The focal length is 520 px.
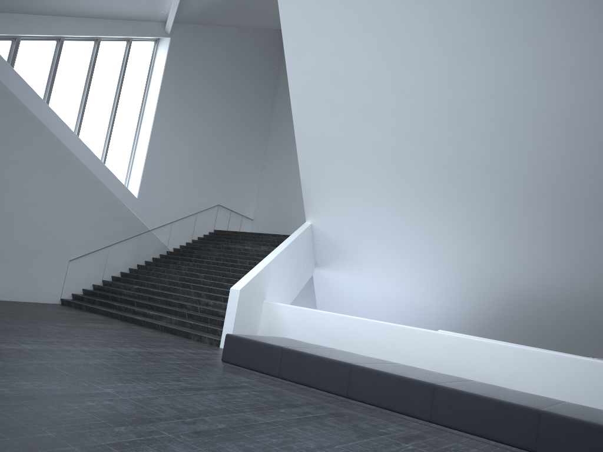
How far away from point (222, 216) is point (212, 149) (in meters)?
3.04

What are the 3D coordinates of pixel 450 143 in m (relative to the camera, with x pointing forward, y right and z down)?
(10.99, 3.13, -1.73)

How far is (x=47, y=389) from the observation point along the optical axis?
5.21 metres

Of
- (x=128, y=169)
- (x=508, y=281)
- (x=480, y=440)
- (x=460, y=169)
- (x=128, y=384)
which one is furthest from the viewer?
(x=128, y=169)

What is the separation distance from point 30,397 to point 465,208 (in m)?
9.59

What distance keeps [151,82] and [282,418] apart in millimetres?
15530

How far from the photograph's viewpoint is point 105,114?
1679 centimetres

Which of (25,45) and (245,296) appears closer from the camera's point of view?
(245,296)

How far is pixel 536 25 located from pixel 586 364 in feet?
18.1

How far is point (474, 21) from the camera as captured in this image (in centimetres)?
895

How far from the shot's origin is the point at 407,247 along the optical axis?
14.2m

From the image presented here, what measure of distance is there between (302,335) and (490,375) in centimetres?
426

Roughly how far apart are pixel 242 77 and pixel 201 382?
737 inches

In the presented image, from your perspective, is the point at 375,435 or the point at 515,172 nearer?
the point at 375,435

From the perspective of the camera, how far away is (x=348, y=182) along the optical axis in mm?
14184

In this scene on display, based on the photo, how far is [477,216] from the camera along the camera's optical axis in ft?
38.6

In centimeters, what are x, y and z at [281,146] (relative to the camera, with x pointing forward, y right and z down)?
(2558, -99, -391)

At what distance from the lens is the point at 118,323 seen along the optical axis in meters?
12.3

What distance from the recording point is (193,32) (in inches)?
775

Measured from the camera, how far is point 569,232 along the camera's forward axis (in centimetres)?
1036

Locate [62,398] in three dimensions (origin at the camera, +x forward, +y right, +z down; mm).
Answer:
(4973, -2279, 1640)

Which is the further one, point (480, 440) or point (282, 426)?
point (480, 440)

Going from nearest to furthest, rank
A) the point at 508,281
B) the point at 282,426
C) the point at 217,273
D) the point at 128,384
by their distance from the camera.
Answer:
the point at 282,426
the point at 128,384
the point at 508,281
the point at 217,273
